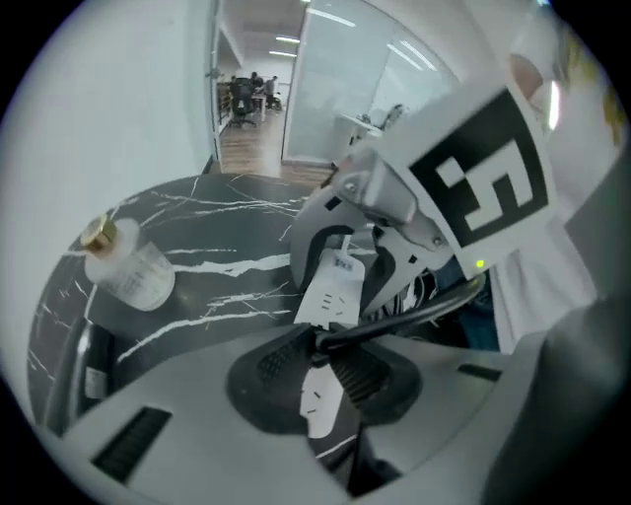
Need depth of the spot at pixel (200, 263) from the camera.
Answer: About 148mm.
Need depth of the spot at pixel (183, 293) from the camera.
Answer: About 124mm.
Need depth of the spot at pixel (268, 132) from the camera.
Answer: About 2481mm.
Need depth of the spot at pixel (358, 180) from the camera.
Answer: About 76mm.
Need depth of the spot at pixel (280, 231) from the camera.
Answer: About 208mm.
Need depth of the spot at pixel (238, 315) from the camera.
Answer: About 131mm.
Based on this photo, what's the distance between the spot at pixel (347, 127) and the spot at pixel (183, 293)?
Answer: About 2391mm.
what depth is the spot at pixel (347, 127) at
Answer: About 1652mm.
